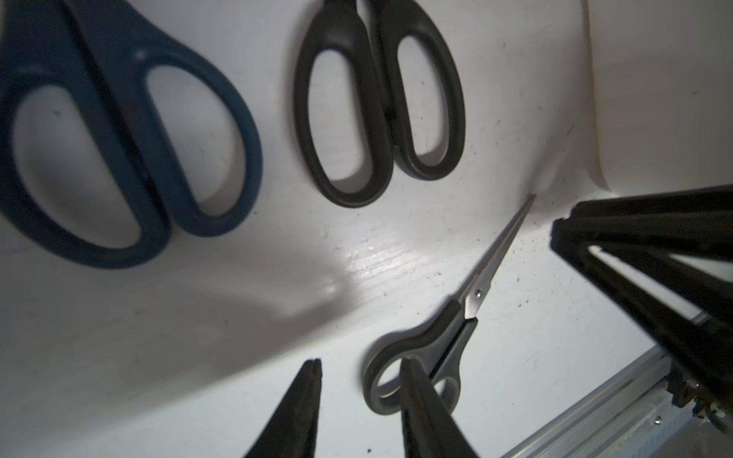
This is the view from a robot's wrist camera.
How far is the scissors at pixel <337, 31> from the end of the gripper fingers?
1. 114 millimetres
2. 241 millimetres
1
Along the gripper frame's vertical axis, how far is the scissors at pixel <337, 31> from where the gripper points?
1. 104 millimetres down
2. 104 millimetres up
2
